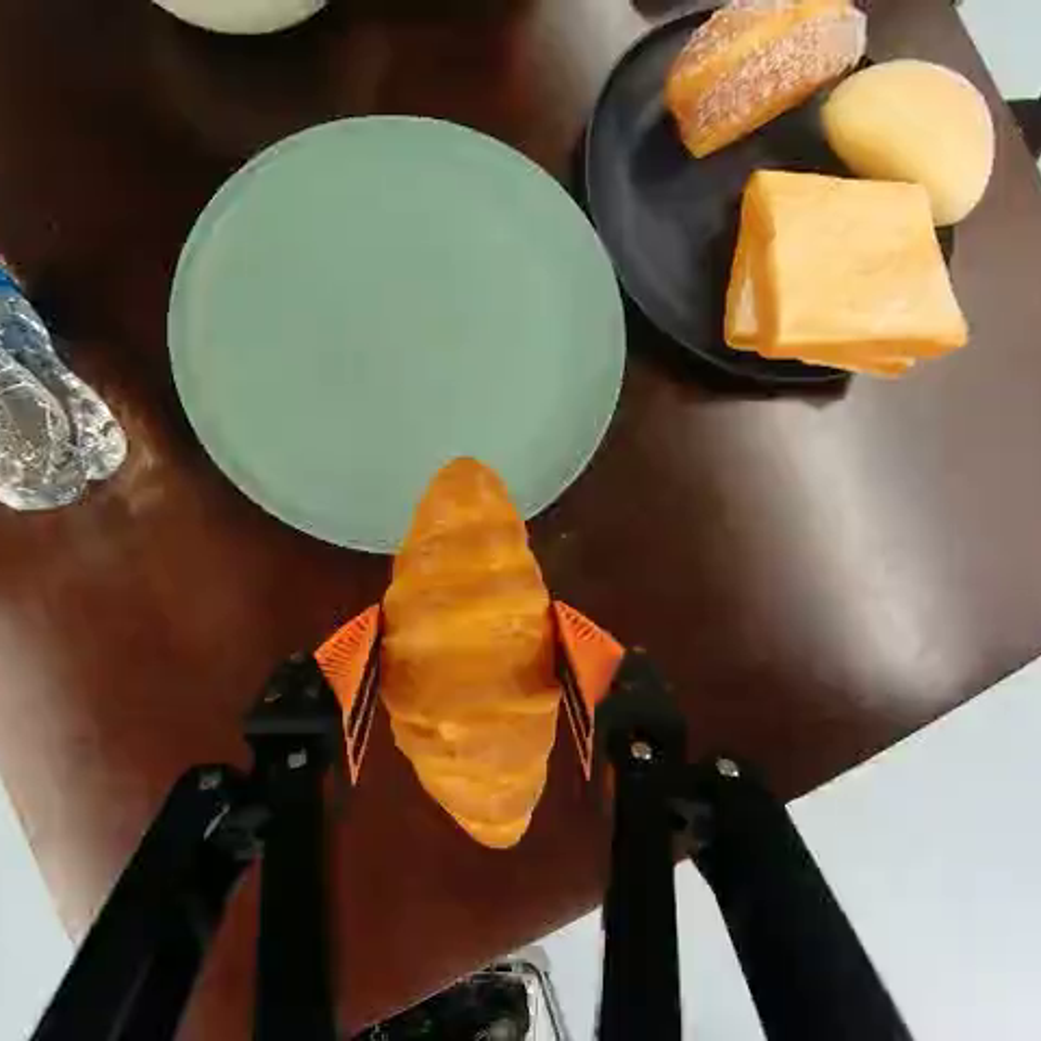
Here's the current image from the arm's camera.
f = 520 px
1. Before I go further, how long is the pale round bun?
4.1 inches
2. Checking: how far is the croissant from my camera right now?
6.6 inches
